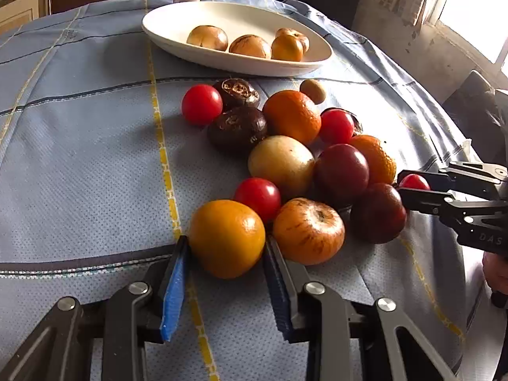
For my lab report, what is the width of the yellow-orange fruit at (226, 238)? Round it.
3 centimetres
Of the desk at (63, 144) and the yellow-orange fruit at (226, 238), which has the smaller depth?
Looks like the yellow-orange fruit.
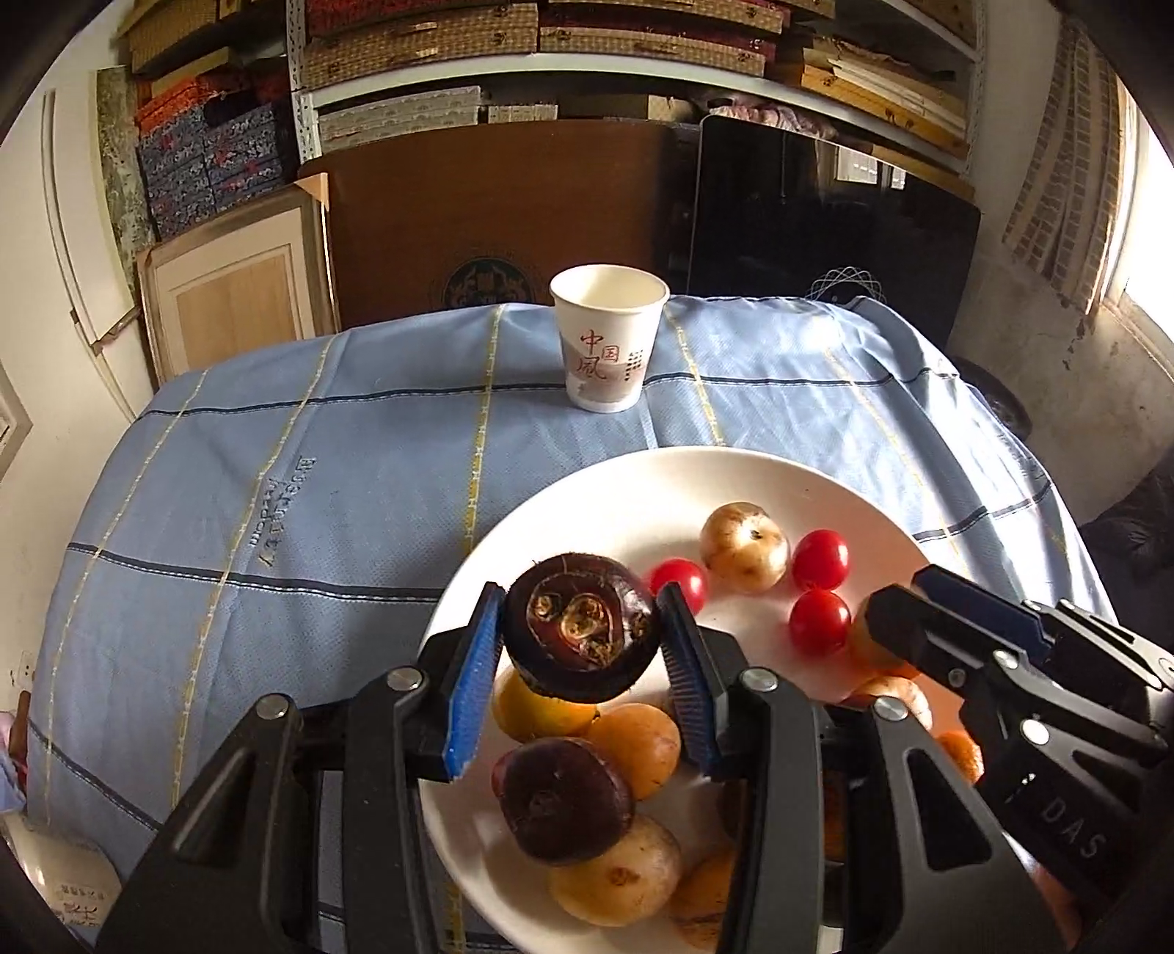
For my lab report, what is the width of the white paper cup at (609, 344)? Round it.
6 centimetres
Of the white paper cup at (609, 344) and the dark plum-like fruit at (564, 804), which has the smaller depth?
Looks like the dark plum-like fruit.
